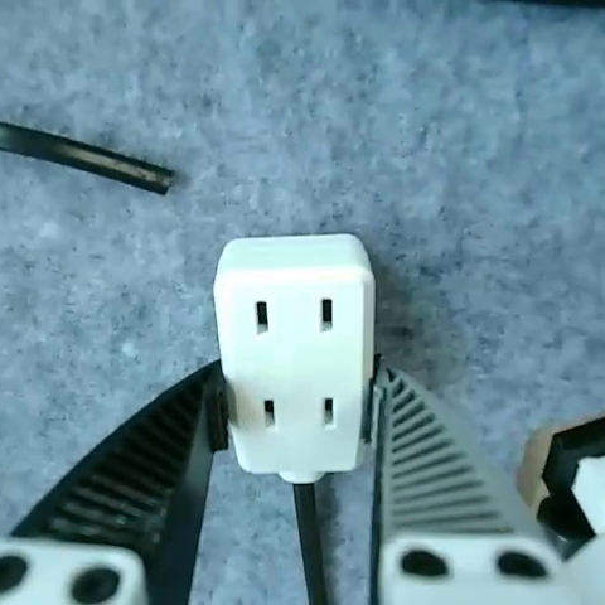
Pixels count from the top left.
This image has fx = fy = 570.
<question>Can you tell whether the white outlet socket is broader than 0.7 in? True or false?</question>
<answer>True.</answer>
